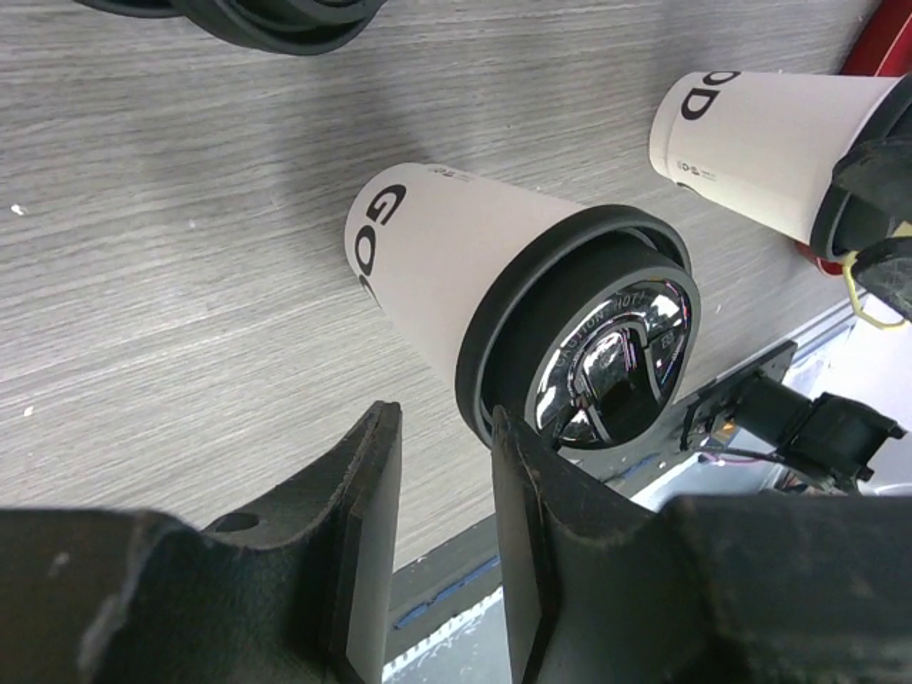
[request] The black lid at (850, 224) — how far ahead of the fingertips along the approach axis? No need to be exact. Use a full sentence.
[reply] Counting only the direction the gripper points, the black lid at (850, 224) is ahead of the jaw tips by 123 millimeters.
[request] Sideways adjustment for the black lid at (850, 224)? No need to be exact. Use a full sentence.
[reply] Relative to the jaws, the side-to-side position of the black lid at (850, 224) is 186 millimeters right.
